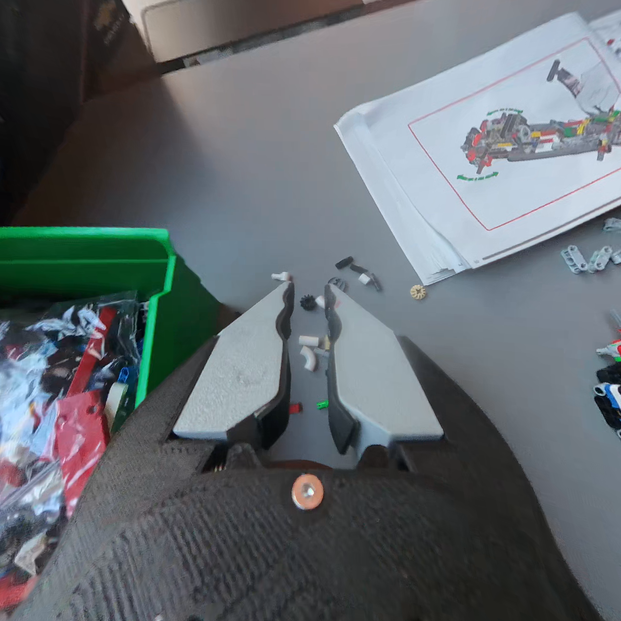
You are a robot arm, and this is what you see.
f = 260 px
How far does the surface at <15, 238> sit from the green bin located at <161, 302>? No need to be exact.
0.09 m
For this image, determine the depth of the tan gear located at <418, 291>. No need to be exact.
0.22 m
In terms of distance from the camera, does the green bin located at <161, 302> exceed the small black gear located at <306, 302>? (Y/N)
N
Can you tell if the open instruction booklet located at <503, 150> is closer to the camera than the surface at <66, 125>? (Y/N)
Y
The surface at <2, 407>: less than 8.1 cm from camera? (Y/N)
N
